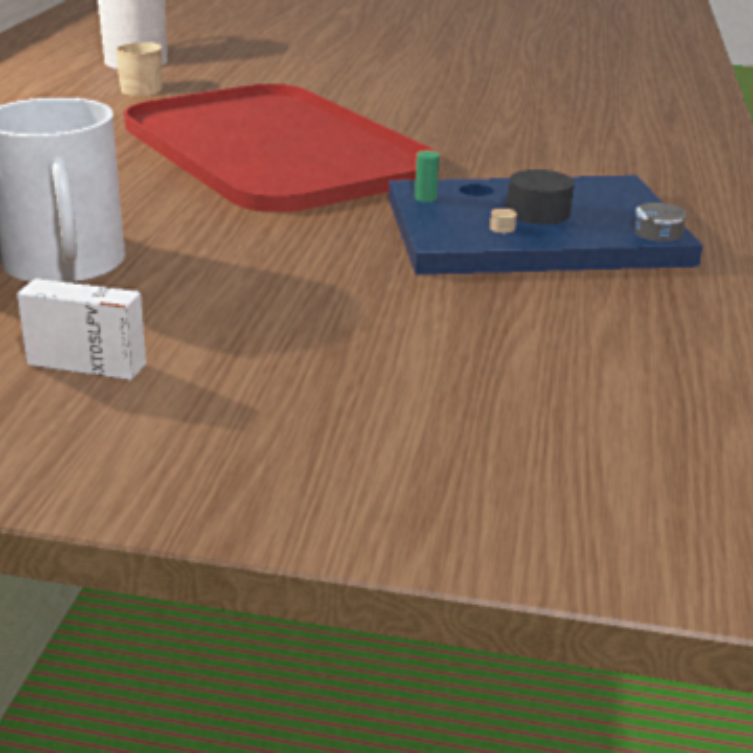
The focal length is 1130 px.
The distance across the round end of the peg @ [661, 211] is 3.4 cm.
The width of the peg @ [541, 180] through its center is 4.8 cm.
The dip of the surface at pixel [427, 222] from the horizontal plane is 0°.
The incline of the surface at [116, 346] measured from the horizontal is 90°.
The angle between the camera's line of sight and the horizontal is 30°.
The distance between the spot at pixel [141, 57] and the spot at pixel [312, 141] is 24.4 cm.
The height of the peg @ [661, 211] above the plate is 1.6 cm.
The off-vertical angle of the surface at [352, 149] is 90°.
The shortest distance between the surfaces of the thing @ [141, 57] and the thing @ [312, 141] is 6.4 cm.
